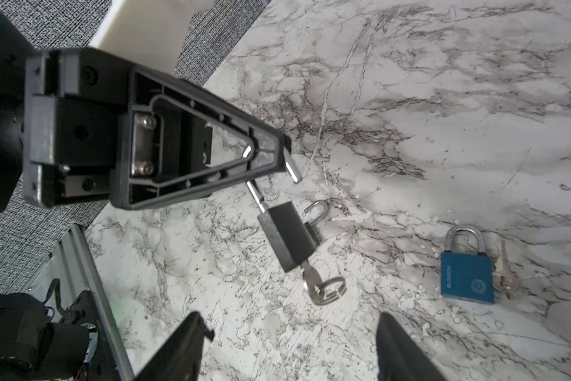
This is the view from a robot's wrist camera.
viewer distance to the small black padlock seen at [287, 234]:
12.6cm
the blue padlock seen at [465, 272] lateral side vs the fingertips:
Right
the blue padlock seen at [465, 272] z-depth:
23.2cm
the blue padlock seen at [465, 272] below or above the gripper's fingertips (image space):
Above
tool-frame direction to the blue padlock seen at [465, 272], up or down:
Down
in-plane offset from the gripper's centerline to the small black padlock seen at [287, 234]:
0.1cm to the left; 0.7cm up
